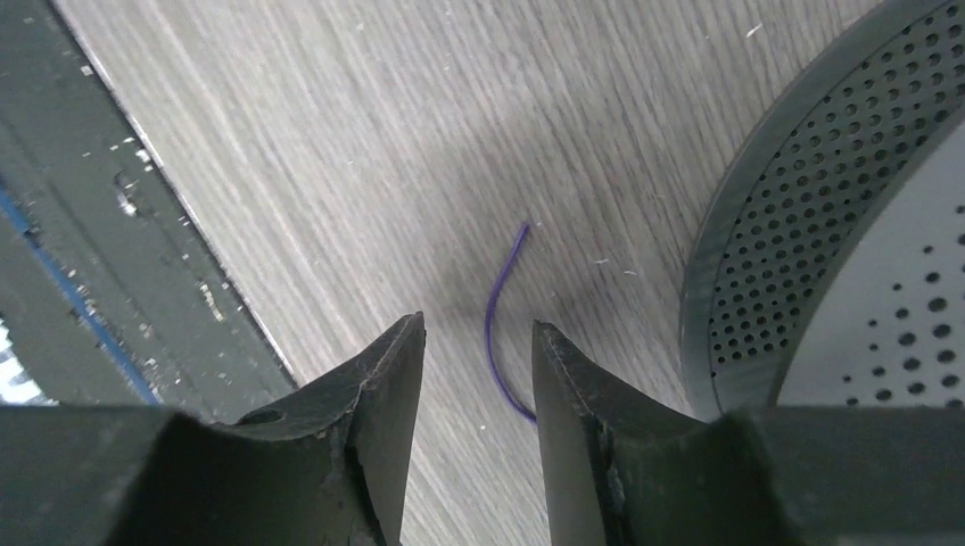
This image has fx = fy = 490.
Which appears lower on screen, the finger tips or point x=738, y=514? Point x=738, y=514
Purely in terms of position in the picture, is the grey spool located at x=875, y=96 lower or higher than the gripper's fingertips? Higher
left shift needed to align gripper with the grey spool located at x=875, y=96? No
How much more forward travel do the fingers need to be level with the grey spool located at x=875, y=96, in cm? 2.8
